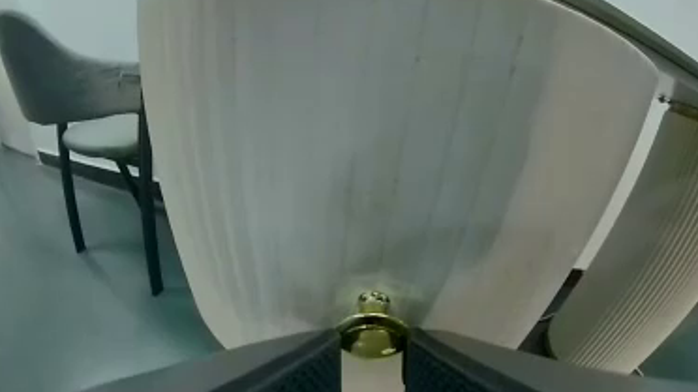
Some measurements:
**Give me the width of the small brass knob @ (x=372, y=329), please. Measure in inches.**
0.9 in

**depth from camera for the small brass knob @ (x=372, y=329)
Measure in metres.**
0.099 m

